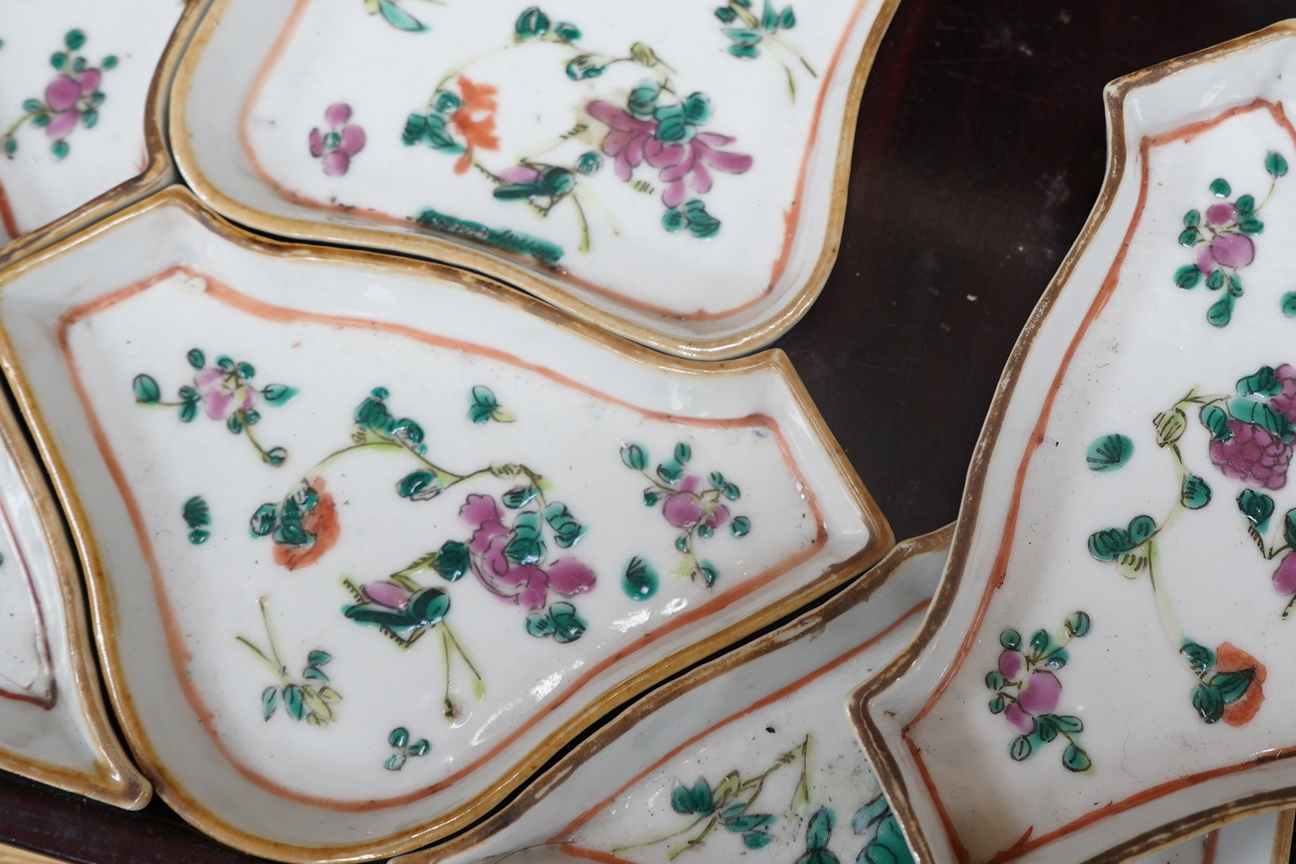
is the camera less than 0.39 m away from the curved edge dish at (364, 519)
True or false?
true

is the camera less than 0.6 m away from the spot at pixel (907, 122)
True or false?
true

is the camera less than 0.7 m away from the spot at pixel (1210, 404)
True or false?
true

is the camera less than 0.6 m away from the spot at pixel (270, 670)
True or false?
true

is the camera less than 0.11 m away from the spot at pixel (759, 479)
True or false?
false

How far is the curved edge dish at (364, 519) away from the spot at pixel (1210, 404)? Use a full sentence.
The direct distance between the curved edge dish at (364, 519) and the spot at pixel (1210, 404) works out to 14.2 cm.

